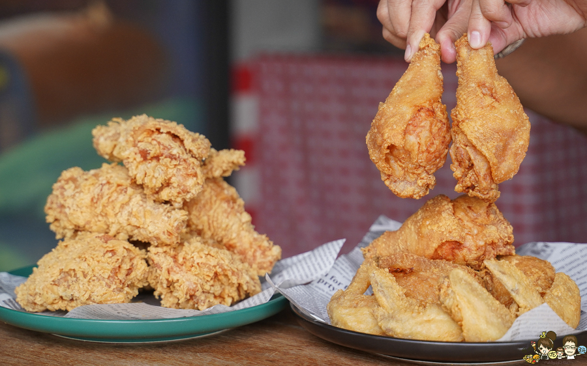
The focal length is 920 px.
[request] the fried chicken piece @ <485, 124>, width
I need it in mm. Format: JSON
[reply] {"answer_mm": 58}
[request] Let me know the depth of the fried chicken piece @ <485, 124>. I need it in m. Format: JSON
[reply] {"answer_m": 0.687}
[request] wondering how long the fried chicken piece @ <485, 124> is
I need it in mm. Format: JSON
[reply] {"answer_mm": 127}
